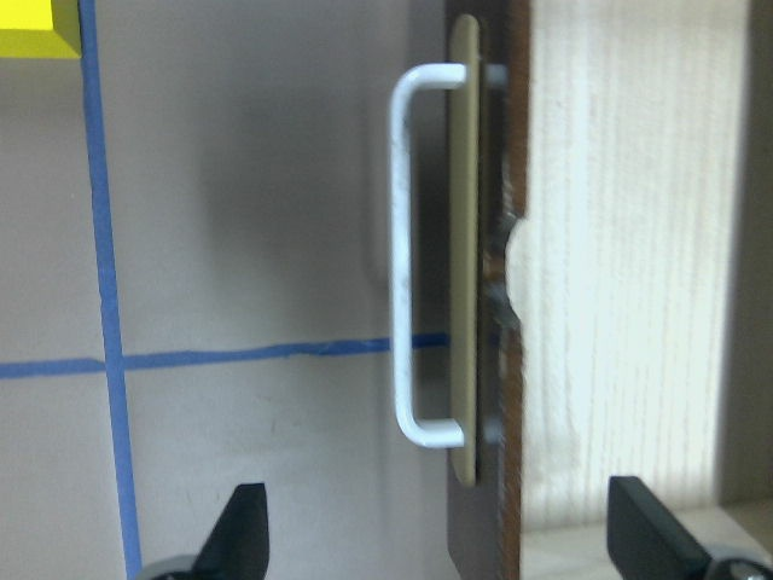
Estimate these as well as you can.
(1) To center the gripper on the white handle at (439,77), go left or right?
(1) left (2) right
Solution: (2)
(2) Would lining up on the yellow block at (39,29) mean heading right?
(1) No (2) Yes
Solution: (1)
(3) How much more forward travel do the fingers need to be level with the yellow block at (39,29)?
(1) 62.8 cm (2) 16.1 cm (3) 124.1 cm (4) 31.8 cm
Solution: (2)
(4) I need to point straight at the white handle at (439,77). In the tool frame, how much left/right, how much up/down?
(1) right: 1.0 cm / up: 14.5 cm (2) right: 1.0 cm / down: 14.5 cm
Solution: (1)
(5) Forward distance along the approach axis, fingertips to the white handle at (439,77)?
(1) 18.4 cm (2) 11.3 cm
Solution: (2)
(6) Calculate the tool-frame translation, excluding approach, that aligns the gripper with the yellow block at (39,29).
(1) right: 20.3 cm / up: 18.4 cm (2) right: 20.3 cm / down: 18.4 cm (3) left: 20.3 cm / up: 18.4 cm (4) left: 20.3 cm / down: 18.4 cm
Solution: (3)
